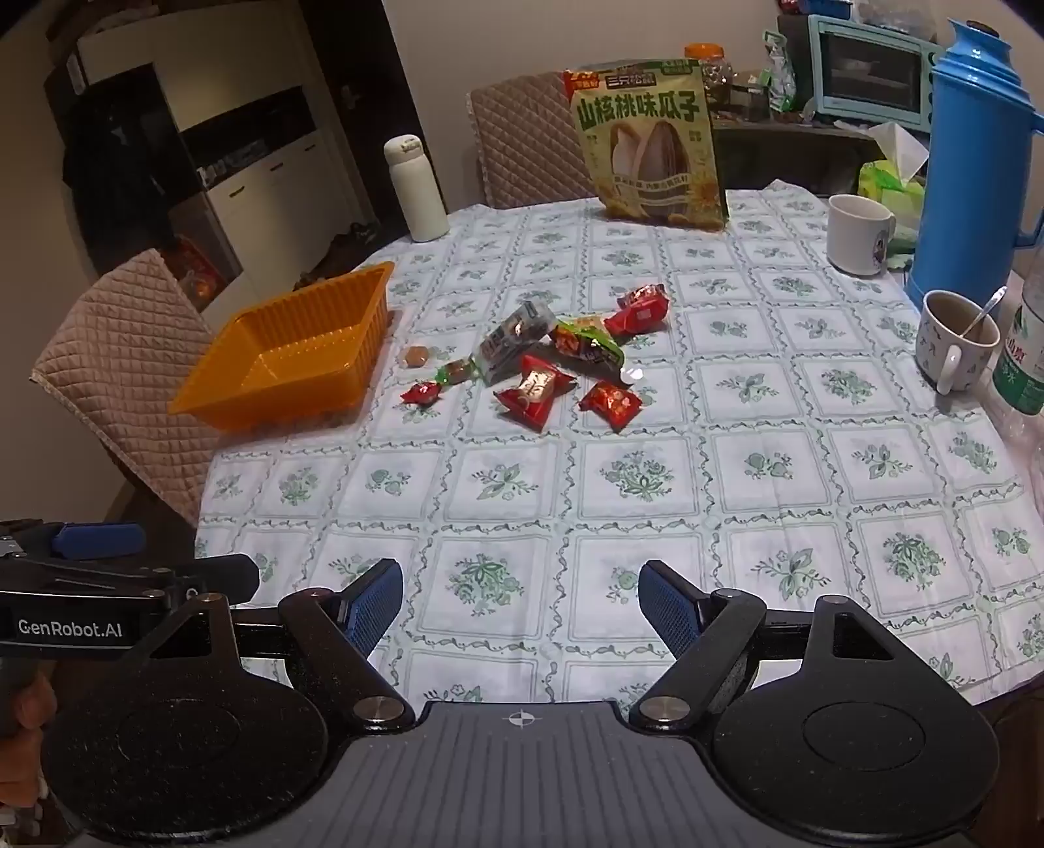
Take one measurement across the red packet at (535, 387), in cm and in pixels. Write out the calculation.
Actual span ~ 5.3 cm
Endpoints: (515, 416), (551, 365)
Span in pixels = sqrt((551 - 515)**2 + (416 - 365)**2) = 62 px
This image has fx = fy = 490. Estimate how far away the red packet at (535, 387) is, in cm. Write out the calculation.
Distance from the camera = focal length * actual span / span in pixels = 490 * 5.3 / 62 = 41.9 cm
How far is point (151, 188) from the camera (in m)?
1.520
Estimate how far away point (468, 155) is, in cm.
140.9
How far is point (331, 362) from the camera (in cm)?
55.5
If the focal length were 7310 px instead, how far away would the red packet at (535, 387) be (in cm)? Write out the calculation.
Distance from the camera = focal length * actual span / span in pixels = 7310 * 5.3 / 62 = 624.9 cm
